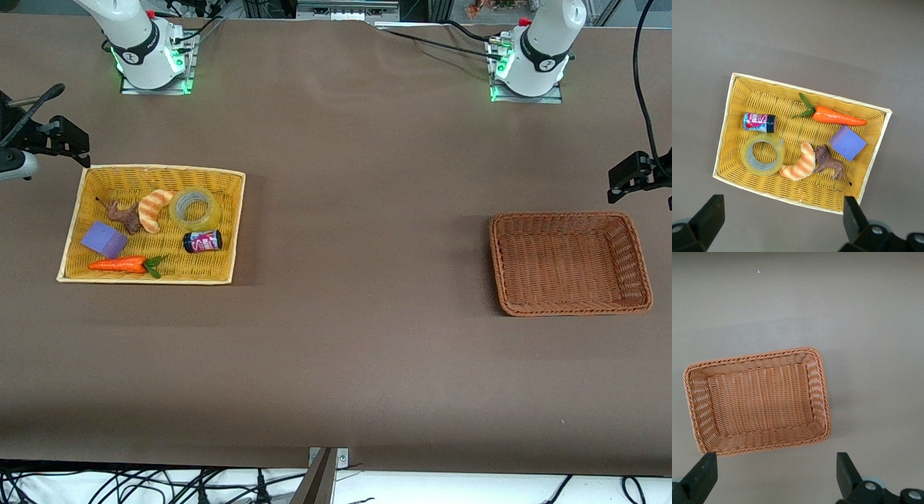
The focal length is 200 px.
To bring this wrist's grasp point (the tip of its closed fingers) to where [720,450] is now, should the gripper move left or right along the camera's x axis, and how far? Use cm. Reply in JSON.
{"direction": "left", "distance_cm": 18.1}

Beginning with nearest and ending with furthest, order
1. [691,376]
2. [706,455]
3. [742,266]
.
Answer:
[706,455] < [691,376] < [742,266]

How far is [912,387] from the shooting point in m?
0.58

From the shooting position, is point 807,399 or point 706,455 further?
point 807,399

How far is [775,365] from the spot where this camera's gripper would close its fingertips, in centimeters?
39.4

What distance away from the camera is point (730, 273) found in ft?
1.73

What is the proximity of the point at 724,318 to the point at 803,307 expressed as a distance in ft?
0.70

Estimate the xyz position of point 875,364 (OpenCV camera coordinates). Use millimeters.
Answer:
(215, -38, 570)

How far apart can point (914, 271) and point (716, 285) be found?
0.53m

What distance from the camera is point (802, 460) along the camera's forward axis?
57.8 cm

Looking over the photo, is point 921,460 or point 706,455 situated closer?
point 706,455

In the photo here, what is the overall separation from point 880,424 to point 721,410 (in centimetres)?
44.8

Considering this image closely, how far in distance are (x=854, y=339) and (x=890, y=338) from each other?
9.9cm

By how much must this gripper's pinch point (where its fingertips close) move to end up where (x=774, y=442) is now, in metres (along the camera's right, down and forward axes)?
(-0.044, 0.100, 0.355)

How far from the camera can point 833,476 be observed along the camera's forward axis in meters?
0.59

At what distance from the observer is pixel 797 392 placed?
55.7cm

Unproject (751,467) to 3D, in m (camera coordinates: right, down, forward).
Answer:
(-0.133, 0.254, 0.570)

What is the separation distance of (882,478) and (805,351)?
0.44m

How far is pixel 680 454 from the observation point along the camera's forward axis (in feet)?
1.82

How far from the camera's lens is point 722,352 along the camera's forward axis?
54.1cm

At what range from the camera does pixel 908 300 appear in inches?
22.11

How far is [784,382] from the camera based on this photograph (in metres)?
0.55

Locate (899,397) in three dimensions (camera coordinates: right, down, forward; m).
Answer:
(0.285, 0.056, 0.582)

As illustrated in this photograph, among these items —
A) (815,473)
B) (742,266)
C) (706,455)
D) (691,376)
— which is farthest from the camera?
(815,473)

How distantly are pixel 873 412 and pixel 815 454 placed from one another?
0.20 meters

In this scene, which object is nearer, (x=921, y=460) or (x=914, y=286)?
(x=914, y=286)

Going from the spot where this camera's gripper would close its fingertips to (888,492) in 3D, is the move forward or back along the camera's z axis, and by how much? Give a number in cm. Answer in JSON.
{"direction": "back", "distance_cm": 5.5}
